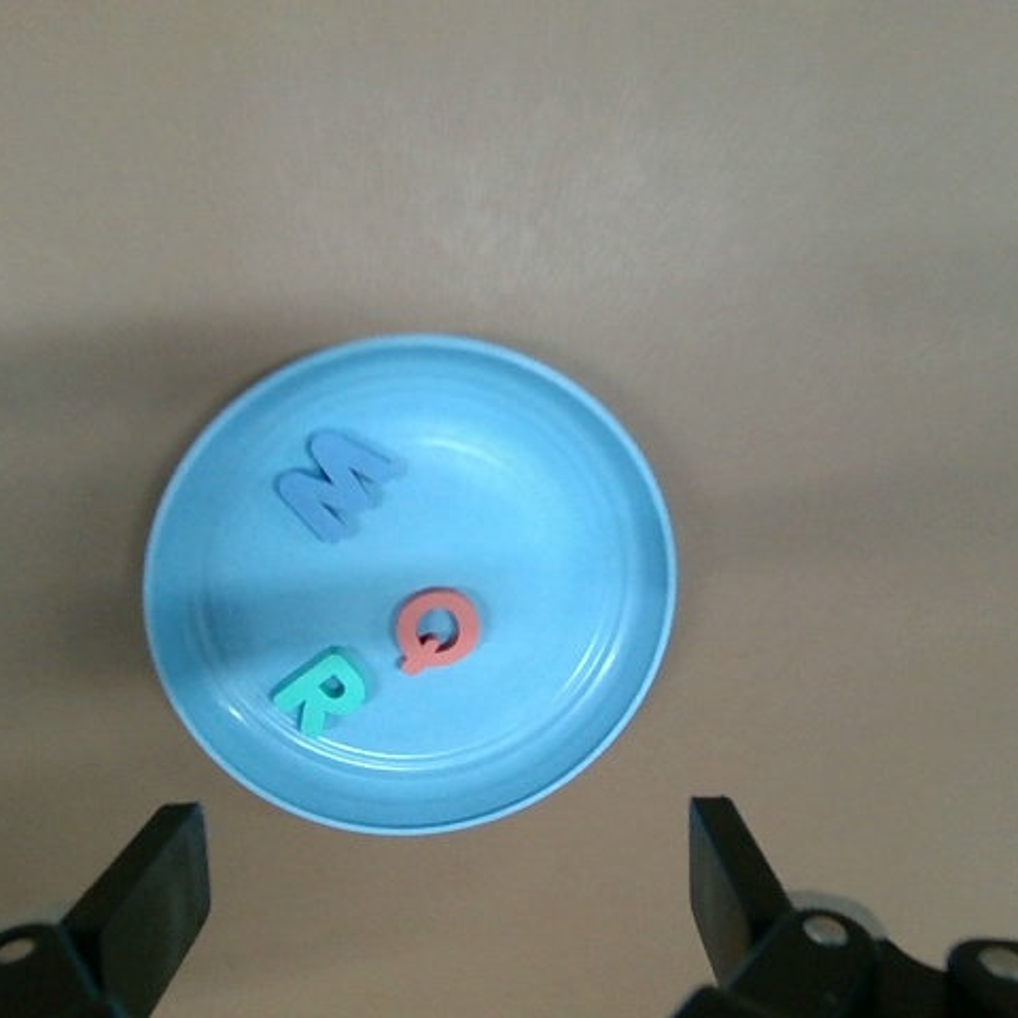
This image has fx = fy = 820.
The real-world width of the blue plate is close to 19.8 centimetres.
